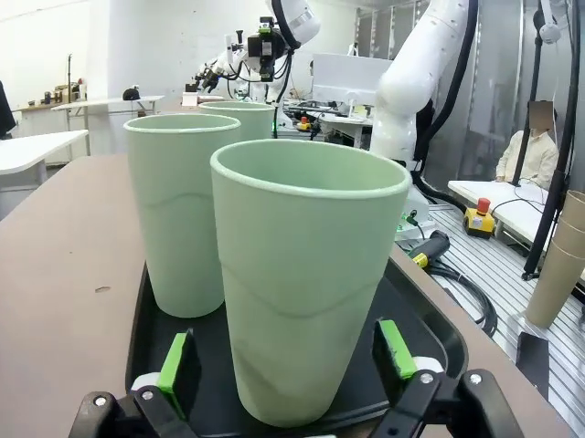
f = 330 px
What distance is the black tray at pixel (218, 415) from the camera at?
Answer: About 181 millimetres
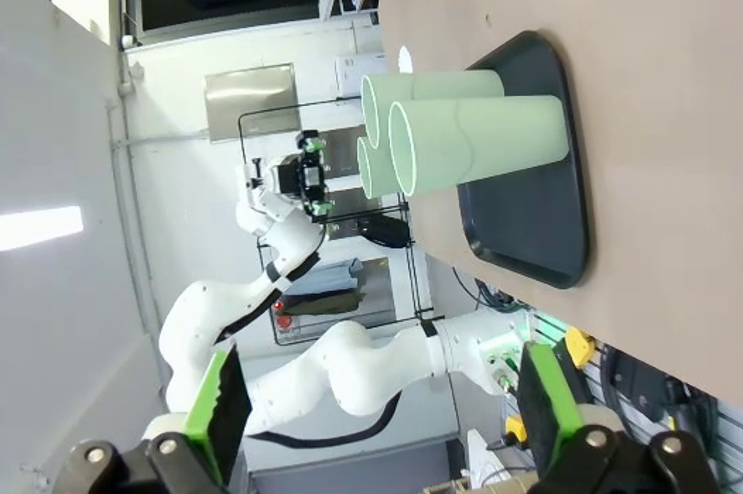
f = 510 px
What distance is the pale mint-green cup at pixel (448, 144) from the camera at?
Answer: About 421 millimetres
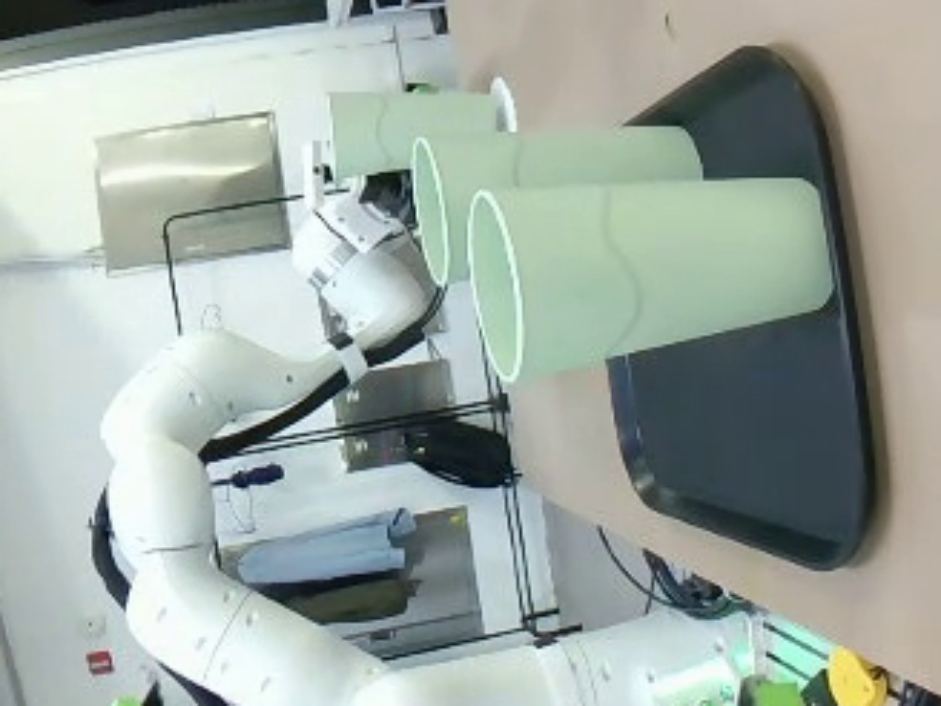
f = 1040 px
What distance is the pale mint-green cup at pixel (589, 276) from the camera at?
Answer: About 422 millimetres
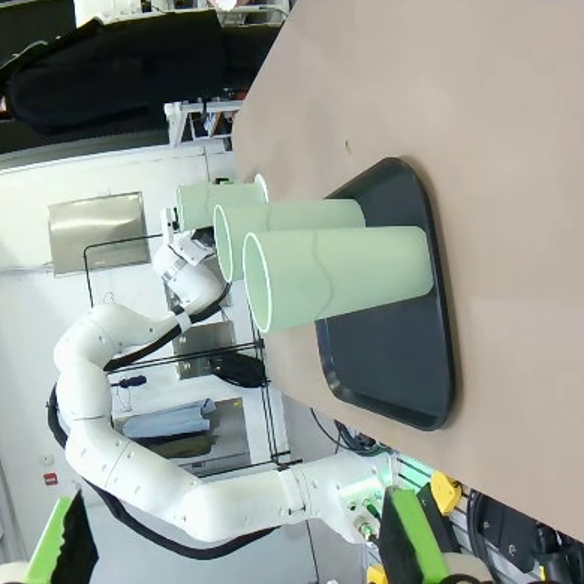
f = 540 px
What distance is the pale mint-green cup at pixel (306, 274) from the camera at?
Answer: About 421 millimetres
